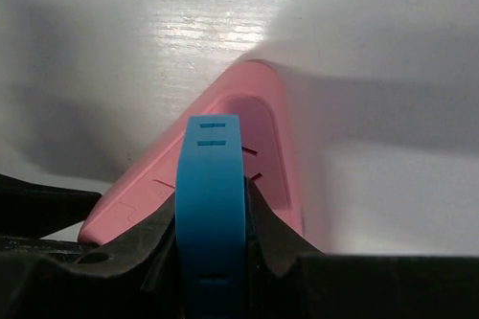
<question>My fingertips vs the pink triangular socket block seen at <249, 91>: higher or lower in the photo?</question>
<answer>The fingertips are lower in the photo.</answer>
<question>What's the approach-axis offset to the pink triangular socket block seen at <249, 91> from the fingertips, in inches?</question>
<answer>About 0.7in.</answer>
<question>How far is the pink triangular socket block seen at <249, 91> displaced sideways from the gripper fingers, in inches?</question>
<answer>From here, 0.4in right.</answer>
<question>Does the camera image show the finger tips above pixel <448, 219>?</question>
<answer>Yes.</answer>
